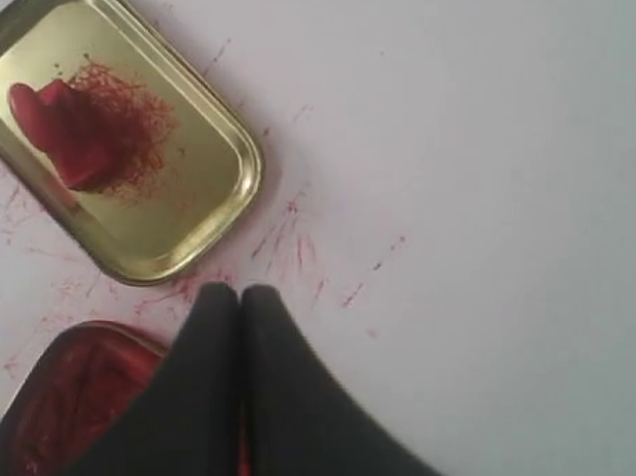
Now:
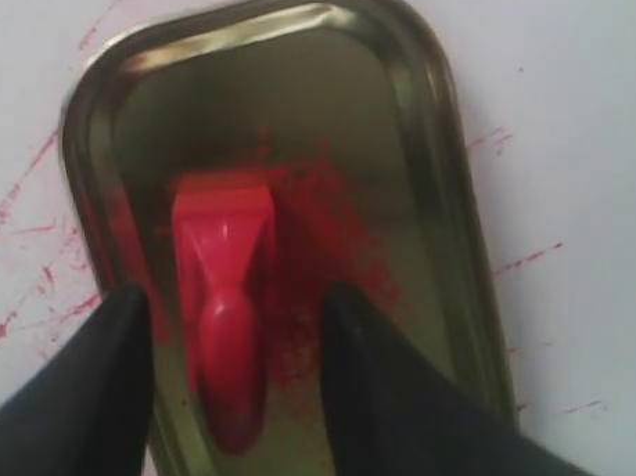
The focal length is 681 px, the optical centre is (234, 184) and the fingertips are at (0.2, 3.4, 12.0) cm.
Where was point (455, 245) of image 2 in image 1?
[173, 64]
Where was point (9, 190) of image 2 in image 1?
out of view
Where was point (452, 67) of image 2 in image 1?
out of view
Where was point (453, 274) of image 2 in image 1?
[182, 78]
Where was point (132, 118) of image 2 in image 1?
out of view
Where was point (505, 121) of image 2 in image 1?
out of view
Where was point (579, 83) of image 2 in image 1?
out of view
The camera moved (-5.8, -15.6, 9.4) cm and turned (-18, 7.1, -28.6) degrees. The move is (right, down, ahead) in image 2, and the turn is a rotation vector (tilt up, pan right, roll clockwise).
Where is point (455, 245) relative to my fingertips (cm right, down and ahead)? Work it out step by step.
Same point in image 1: (173, 64)
Lens distortion: small
Without the rotation = (173, 64) rotated by (18, -7.1, 28.6) degrees = (209, -212)
Disparity in y = -212 - 245 = -457 px
Pixels from centre = -212 - 184 = -396 px
Depth = (focal length × move down - pixels from centre × move ahead) / disparity = (681 × (-15.6) - (-396) × 9.4) / (-457) = (-10623.6 - (-3722.4)) / (-457) = -6901.2 / (-457) = 15.1 cm
Right of the camera = (x - centre x) × depth / focal length = (455 - 234) × 15.1 / 681 = 4.9 cm
Down from the camera = (y - centre y) × depth / focal length = (245 - 184) × 15.1 / 681 = 1.4 cm
Offset = (right, down, depth) - fingertips = (4.9, 1.4, 15.1) - (0.2, 3.4, 12.0) = (4.7, -2.0, 3.1) cm
Between the fingers? no
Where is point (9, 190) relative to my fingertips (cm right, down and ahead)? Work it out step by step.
Same point in image 1: out of view, so can't triangulate
Estimated depth ≈ 15.0 cm
Right of the camera = (x - centre x) × depth / focal length = (9 - 234) × 15.0 / 681 = -5.0 cm
Down from the camera = (y - centre y) × depth / focal length = (190 - 184) × 15.0 / 681 = 0.1 cm
Offset = (right, down, depth) - fingertips = (-5.0, 0.1, 15.0) - (0.2, 3.4, 12.0) = (-5.2, -3.3, 3.0) cm
Between the fingers? no
